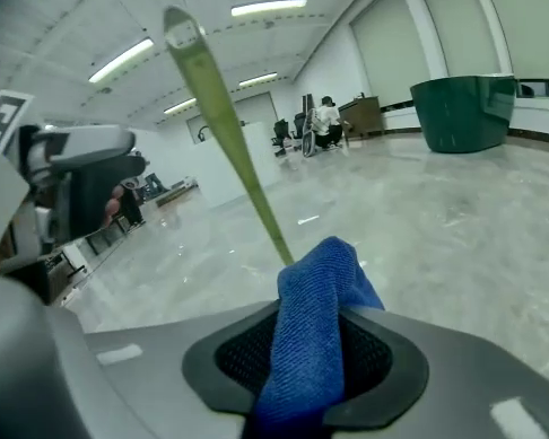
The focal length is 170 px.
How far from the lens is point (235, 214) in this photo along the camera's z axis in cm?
113.0

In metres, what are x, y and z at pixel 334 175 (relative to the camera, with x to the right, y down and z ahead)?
(0.430, -0.323, 1.159)

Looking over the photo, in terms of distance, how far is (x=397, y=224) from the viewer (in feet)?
1.437

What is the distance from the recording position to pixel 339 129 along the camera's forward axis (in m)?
2.780

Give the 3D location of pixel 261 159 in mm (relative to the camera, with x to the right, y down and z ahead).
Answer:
(-128, -544, 1529)

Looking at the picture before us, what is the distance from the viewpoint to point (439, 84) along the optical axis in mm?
571

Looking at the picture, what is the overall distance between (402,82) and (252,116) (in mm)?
6067

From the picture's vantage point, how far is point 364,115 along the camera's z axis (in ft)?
8.833

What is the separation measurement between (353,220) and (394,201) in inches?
7.89

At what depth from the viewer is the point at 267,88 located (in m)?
6.467

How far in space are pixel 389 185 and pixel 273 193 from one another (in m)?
0.800

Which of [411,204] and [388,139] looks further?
[388,139]

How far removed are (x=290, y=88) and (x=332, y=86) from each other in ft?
11.269

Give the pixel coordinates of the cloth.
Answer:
(314, 324)

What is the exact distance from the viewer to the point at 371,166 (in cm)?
108.9

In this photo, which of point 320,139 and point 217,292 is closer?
point 217,292

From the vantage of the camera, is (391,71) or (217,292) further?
(391,71)

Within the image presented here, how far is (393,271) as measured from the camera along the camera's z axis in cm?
30.8

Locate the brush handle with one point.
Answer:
(225, 122)
